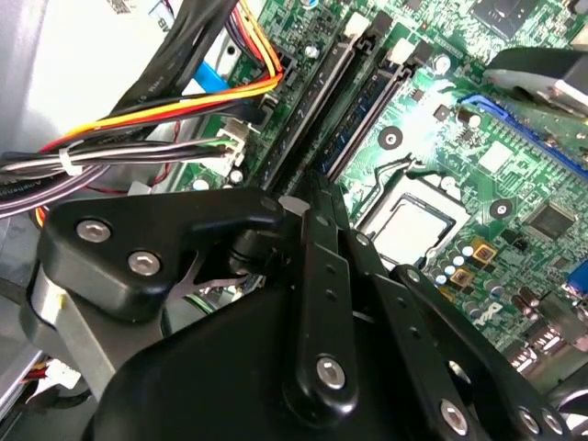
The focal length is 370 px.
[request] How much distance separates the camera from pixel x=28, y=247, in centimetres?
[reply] Roughly 17.1 centimetres from the viewpoint.
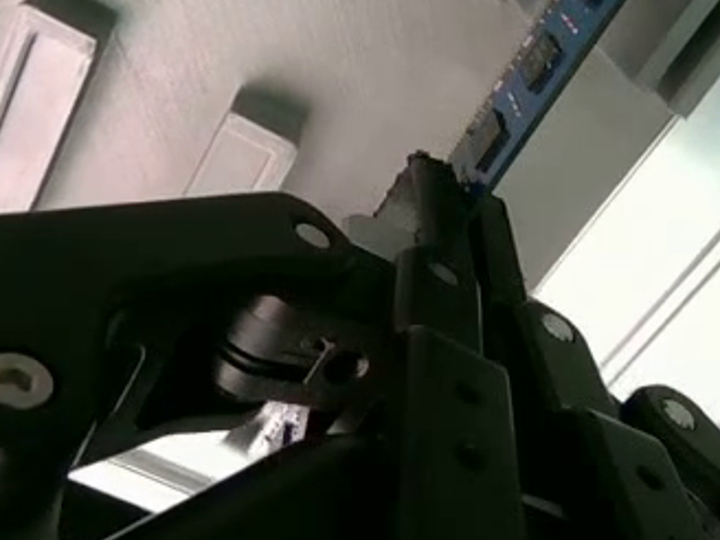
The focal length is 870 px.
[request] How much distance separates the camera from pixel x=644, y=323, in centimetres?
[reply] Roughly 24.0 centimetres from the viewpoint.
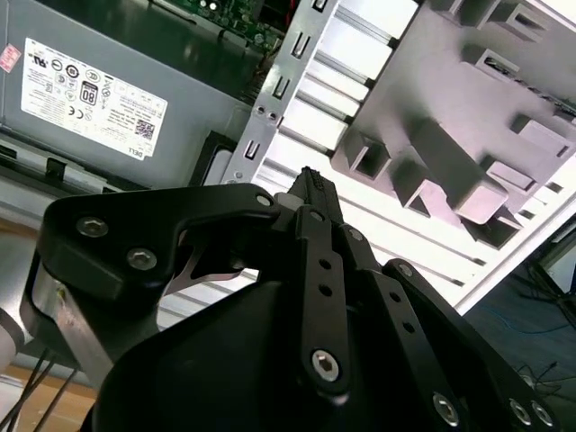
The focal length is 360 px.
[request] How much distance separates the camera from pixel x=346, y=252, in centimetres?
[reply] Roughly 11.9 centimetres from the viewpoint.
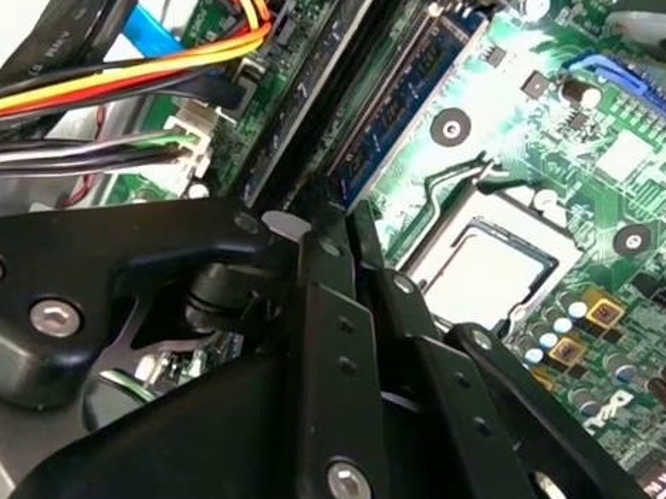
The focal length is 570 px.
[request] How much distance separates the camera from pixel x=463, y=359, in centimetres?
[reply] Roughly 10.8 centimetres from the viewpoint.
